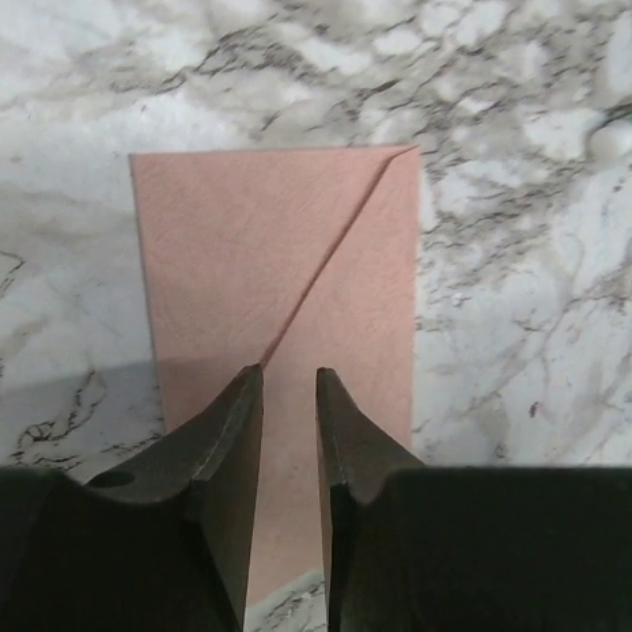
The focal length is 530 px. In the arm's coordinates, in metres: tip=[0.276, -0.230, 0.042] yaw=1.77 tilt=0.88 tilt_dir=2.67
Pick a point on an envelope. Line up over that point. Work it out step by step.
Envelope: at (279, 254)
Where the gripper would land: (232, 352)
Error right in the picture ≈ 0.019 m
Error up in the picture ≈ 0.031 m
Picture right, in the arm's axes = (cos(yaw), sin(yaw)) = (cos(1.77), sin(1.77)) = (-0.198, 0.980)
Picture up, in the arm's axes = (-sin(yaw), cos(yaw)) = (-0.980, -0.198)
Move = error right · picture right + error up · picture up = 0.019 · (-0.198, 0.980) + 0.031 · (-0.980, -0.198) = (-0.034, 0.012) m
New position = tip + move = (0.276, -0.230) + (-0.034, 0.012) = (0.242, -0.218) m
Distance to move = √((-0.034)² + 0.012²) = 0.036 m
Lined up already (within 0.02 m)? 0.036 ≥ 0.02, so no
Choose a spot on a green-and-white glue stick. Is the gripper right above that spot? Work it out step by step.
Green-and-white glue stick: at (621, 136)
Where the gripper would land: (232, 352)
Error right in the picture ≈ 0.217 m
Error up in the picture ≈ 0.079 m
Picture right, in the arm's axes = (cos(yaw), sin(yaw)) = (cos(1.77), sin(1.77)) = (-0.198, 0.980)
Picture up, in the arm's axes = (-sin(yaw), cos(yaw)) = (-0.980, -0.198)
Move = error right · picture right + error up · picture up = 0.217 · (-0.198, 0.980) + 0.079 · (-0.980, -0.198) = (-0.120, 0.197) m
New position = tip + move = (0.276, -0.230) + (-0.120, 0.197) = (0.156, -0.033) m
Distance to move = √((-0.120)² + 0.197²) = 0.231 m
Lined up (within 0.02 m)? 0.231 ≥ 0.02, so no
